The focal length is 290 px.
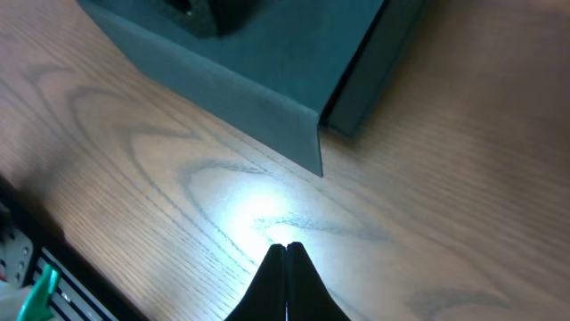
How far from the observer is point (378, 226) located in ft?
0.717

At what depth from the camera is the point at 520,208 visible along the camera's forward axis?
0.185 m

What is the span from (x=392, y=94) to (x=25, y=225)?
457mm

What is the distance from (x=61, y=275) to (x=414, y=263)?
38.0cm

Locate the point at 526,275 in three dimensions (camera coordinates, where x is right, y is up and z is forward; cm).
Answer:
(15.6, -7.4, 18.3)

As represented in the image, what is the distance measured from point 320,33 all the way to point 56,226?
412 mm

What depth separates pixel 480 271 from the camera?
0.193 metres

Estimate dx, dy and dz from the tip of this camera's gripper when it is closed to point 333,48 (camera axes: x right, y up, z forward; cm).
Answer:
(2.6, 8.9, 4.8)

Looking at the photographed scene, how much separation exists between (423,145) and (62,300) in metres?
0.418

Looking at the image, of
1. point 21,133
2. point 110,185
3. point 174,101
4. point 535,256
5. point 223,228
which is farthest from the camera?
point 21,133

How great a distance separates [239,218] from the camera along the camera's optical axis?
0.265 meters

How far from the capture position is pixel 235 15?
0.163 m

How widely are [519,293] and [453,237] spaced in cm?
4.9

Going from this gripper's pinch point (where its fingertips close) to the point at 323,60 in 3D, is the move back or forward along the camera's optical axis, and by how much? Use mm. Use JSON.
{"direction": "forward", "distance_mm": 48}

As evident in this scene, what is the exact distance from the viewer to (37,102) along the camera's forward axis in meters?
0.392

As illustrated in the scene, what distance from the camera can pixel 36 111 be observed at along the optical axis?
15.47 inches

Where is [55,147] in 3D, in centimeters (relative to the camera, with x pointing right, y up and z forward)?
(-29.7, 1.5, 37.4)

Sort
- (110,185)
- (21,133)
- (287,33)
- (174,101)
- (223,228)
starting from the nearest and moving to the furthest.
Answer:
(287,33), (223,228), (174,101), (110,185), (21,133)

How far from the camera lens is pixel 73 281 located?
12.88 inches

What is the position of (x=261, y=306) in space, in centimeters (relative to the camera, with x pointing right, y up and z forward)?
(-0.4, -3.1, 6.1)

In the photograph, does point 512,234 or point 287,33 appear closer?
point 287,33

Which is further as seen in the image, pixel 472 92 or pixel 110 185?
pixel 110 185

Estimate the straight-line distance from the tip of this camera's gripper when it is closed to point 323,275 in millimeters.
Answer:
155

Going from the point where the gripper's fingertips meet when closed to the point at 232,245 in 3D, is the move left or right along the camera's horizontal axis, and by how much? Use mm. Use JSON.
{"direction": "left", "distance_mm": 46}

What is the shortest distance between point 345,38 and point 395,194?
12.4 cm

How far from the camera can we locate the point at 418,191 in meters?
0.209

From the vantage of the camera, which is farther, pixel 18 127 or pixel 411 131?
pixel 18 127
